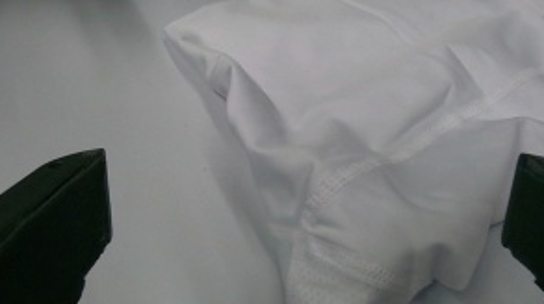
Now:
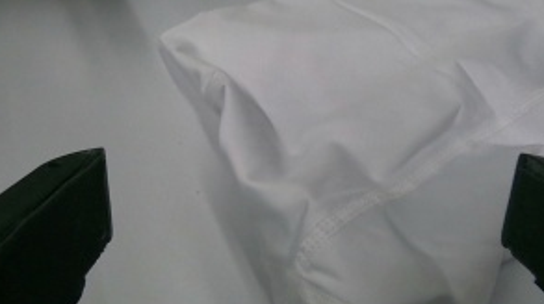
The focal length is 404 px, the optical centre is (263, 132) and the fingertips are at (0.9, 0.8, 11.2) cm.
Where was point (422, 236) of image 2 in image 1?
[419, 193]
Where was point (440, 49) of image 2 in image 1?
[432, 36]
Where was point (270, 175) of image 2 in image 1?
[277, 144]
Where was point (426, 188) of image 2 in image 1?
[421, 156]
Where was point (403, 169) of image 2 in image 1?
[400, 140]
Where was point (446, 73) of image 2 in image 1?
[437, 56]
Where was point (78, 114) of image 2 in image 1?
[84, 101]
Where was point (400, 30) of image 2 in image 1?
[393, 20]
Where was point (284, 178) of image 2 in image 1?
[290, 146]
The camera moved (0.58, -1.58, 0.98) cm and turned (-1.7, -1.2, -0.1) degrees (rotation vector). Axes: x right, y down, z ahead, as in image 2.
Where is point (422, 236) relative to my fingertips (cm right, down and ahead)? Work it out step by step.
In image 1: (419, 193)
Lens distortion: small
With the camera's turn undone = (419, 193) rotated by (1.7, 1.2, 0.1) degrees = (428, 182)
Parallax in y = 182 - 236 = -54 px
Pixels from centre = 182 - 132 = 50 px
Depth = (focal length · move down - pixels from centre · move ahead) / parallax = (404 · (-1.58) - 50 · 0.98) / (-54) = (-638.32 - 49) / (-54) = -687.32 / (-54) = 12.7 cm
Right of the camera = (x - centre x) · depth / focal length = (422 - 263) · 12.7 / 404 = 5.0 cm
Down from the camera = (y - centre y) · depth / focal length = (236 - 132) · 12.7 / 404 = 3.3 cm
From the fingertips = (right, down, depth) - fingertips = (5.0, 3.3, 12.7) - (0.9, 0.8, 11.2) = (4.1, 2.5, 1.5) cm
If I closed now, would that point be between the fingertips? no
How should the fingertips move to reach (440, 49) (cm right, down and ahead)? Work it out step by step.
In image 1: (432, 36)
Lens distortion: small
With the camera's turn undone = (432, 36) rotated by (1.7, 1.2, 0.1) degrees = (444, 23)
Parallax in y = 23 - 49 = -26 px
Pixels from centre = 23 - 132 = -109 px
Depth = (focal length · move down - pixels from centre · move ahead) / parallax = (404 · (-1.58) - (-109) · 0.98) / (-26) = (-638.32 - (-106.82)) / (-26) = -531.5 / (-26) = 20.4 cm
Right of the camera = (x - centre x) · depth / focal length = (440 - 263) · 20.4 / 404 = 8.9 cm
Down from the camera = (y - centre y) · depth / focal length = (49 - 132) · 20.4 / 404 = -4.2 cm
From the fingertips = (right, down, depth) - fingertips = (8.9, -4.2, 20.4) - (0.9, 0.8, 11.2) = (8.0, -5.0, 9.2) cm
If I closed now, would that point be between the fingertips? no
